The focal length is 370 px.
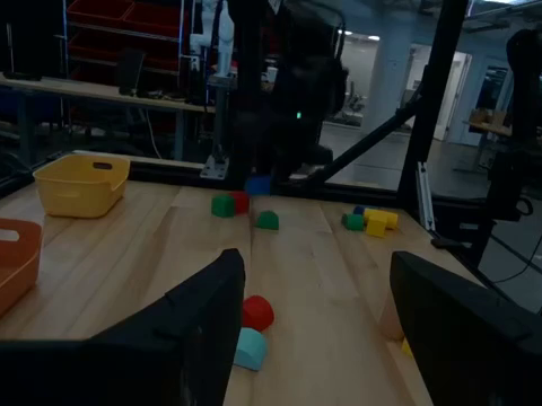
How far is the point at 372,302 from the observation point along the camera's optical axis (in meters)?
0.43

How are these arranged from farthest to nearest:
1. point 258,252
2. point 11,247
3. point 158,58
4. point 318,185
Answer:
point 158,58, point 318,185, point 258,252, point 11,247

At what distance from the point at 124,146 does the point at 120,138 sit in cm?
10.6

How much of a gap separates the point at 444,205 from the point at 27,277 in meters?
0.78

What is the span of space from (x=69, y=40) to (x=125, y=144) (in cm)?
107.9

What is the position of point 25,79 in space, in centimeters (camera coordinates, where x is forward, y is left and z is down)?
(295.1, 191.9, -96.7)

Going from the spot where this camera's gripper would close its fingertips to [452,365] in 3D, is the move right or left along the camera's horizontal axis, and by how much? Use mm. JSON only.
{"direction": "right", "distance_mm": 22}

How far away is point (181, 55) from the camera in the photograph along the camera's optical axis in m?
3.29

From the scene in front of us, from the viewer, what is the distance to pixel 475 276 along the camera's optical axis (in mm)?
522

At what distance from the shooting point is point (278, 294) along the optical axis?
424 mm

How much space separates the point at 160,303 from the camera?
0.234 ft

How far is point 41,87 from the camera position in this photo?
2.75m

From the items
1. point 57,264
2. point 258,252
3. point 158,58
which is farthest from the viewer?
point 158,58

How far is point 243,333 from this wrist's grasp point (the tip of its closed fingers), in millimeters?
243

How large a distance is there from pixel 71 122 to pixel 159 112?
0.81m

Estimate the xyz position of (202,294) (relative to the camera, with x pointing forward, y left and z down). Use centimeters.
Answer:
(7.5, 1.4, 1.9)

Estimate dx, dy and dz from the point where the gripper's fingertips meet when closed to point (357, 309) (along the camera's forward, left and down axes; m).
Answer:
(0.303, -0.083, 0.102)

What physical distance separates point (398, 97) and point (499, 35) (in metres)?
1.21

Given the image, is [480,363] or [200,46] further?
[200,46]

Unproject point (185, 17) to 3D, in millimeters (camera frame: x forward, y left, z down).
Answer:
(3322, 761, -1665)

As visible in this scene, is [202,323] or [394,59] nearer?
[202,323]

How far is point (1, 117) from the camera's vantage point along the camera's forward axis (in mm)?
3362

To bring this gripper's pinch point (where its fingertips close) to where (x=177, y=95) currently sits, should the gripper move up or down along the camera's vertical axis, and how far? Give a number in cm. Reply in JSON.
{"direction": "up", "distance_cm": 92.8}

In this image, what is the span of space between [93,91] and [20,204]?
2573mm

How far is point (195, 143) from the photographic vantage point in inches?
131.67

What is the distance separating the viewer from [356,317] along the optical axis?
15.66 inches

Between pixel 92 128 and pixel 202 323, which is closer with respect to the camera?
pixel 202 323
